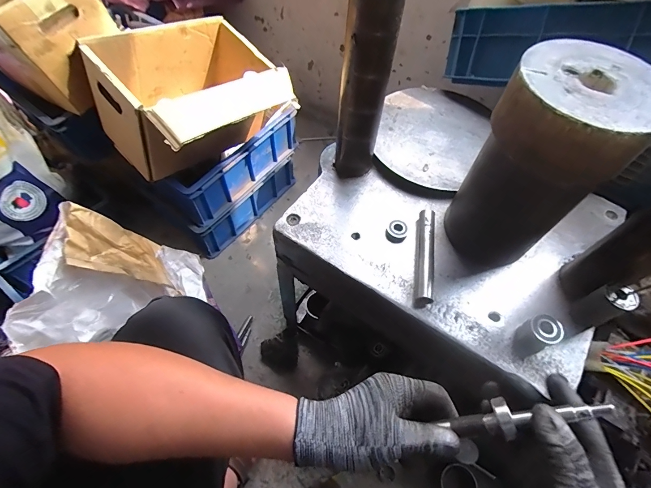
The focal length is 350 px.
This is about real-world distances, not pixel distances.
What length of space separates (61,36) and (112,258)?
43.6 cm

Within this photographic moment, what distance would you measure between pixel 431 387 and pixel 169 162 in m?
0.645

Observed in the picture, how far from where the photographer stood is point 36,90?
76.4 cm

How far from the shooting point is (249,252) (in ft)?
3.320

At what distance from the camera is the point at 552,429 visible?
0.262 meters

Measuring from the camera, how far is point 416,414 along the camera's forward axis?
325 mm

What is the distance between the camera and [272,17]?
3.813 ft

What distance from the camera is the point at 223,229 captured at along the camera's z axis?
98.1 centimetres

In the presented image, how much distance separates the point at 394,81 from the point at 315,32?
0.997ft

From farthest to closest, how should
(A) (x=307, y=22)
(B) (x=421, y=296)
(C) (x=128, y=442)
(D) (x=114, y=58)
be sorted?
(A) (x=307, y=22) → (D) (x=114, y=58) → (B) (x=421, y=296) → (C) (x=128, y=442)

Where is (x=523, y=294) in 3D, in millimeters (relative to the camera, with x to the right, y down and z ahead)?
(285, 73, 499)

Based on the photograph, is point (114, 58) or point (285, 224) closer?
point (285, 224)

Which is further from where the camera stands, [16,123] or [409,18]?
[409,18]

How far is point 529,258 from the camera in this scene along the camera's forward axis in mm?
528

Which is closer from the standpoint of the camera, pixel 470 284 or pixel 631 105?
pixel 631 105

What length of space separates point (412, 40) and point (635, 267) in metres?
0.862

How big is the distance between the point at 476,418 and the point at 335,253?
28.0 centimetres

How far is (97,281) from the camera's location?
752 millimetres

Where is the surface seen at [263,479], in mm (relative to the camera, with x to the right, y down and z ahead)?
(-131, 497, 733)

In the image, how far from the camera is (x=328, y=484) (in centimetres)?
71.7

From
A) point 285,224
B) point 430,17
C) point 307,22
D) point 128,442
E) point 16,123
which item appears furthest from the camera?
point 307,22

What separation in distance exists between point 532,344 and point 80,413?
0.499 meters

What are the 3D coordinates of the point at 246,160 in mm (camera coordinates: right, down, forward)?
(-200, -211, 874)
